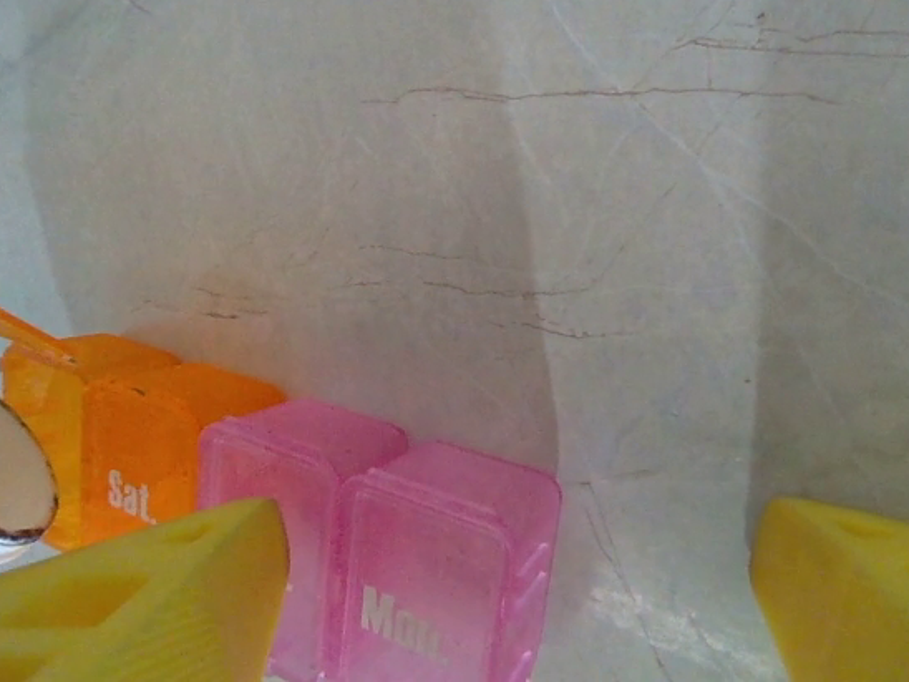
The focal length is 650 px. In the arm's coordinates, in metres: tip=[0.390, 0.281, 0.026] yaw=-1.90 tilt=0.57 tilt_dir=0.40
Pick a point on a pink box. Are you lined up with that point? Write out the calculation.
Pink box: pixel (443, 561)
Spot straight below the gripper: (521, 531)
Offset right in the picture ≈ -0.008 m
Offset up in the picture ≈ -0.002 m
Picture right, in the arm's axes = (cos(yaw), sin(yaw)) = (cos(-1.90), sin(-1.90)) = (-0.323, -0.946)
Picture up, in the arm's axes = (-sin(yaw), cos(yaw)) = (0.946, -0.323)
Move = offset right · picture right + offset up · picture up = -0.008 · (-0.323, -0.946) + (-0.002) · (0.946, -0.323) = (0.001, 0.008) m
Target = tip + move = (0.390, 0.281) + (0.001, 0.008) = (0.391, 0.289) m
Distance to move = √(0.001² + 0.008²) = 0.008 m
Lined up (within 0.02 m)? 0.008 < 0.02, so yes
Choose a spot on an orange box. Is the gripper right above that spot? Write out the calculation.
Orange box: pixel (145, 417)
Spot straight below the gripper: (521, 531)
Offset right in the picture ≈ -0.067 m
Offset up in the picture ≈ 0.012 m
Picture right, in the arm's axes = (cos(yaw), sin(yaw)) = (cos(-1.90), sin(-1.90)) = (-0.323, -0.946)
Picture up, in the arm's axes = (-sin(yaw), cos(yaw)) = (0.946, -0.323)
Move = offset right · picture right + offset up · picture up = -0.067 · (-0.323, -0.946) + 0.012 · (0.946, -0.323) = (0.033, 0.060) m
Target = tip + move = (0.390, 0.281) + (0.033, 0.060) = (0.423, 0.341) m
Distance to move = √(0.033² + 0.060²) = 0.068 m
Lined up (within 0.02 m)? 0.068 ≥ 0.02, so no
